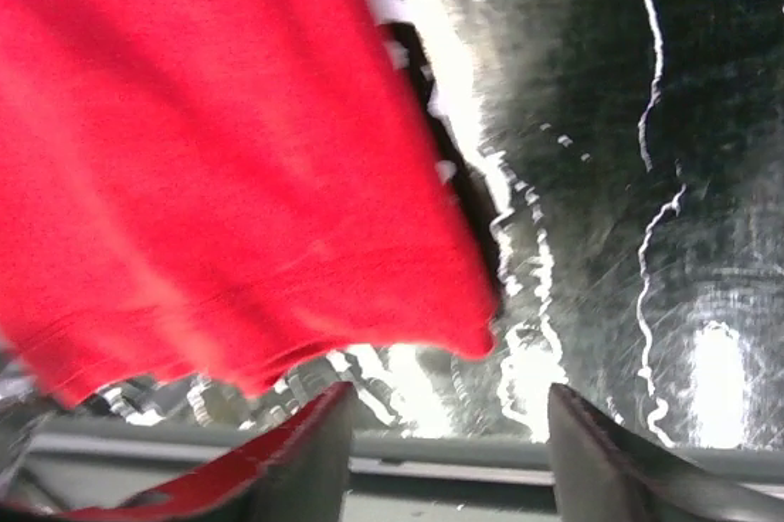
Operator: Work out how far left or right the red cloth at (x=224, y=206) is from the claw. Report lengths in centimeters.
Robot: left by 6.1
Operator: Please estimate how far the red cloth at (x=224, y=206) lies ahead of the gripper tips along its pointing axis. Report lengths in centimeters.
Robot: 4.1
